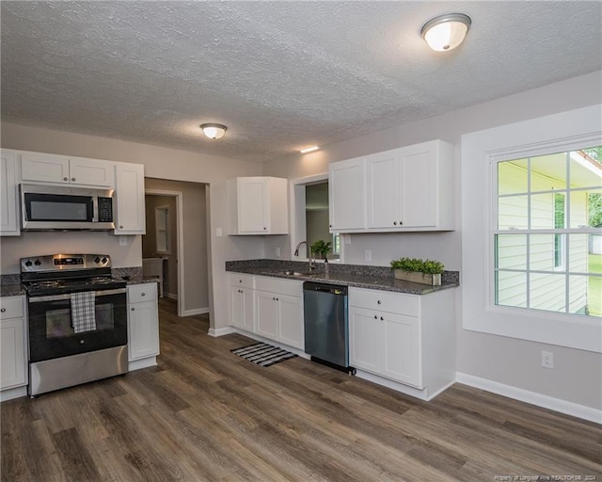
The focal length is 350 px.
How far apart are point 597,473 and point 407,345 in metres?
1.26

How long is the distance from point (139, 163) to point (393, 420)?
3710 mm

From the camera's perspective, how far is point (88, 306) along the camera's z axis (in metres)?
3.11

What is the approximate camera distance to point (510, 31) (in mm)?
1907

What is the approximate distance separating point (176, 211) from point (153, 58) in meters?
4.17

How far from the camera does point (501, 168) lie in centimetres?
291

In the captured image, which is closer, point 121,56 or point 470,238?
point 121,56

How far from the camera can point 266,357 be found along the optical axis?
385 cm

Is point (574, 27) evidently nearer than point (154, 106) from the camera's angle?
Yes

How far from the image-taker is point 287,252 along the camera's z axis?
4.92 meters

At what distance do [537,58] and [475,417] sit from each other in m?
2.46

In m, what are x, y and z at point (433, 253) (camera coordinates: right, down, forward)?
(1.24, 0.12, 3.27)

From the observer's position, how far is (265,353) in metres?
3.98

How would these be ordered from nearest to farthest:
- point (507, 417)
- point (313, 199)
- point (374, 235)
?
point (507, 417), point (374, 235), point (313, 199)

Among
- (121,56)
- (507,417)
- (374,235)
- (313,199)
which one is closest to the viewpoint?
(121,56)

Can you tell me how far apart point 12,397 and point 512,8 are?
4.40 meters

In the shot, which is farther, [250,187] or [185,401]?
[250,187]

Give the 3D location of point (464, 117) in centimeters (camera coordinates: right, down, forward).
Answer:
(144, -109, 306)

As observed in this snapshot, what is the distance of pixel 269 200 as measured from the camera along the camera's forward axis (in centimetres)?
459

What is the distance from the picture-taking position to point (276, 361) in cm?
373

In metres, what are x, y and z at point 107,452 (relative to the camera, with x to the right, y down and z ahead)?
(-1.22, 1.33, 2.18)

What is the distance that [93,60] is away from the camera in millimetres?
2162

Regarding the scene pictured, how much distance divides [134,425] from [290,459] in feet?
3.91
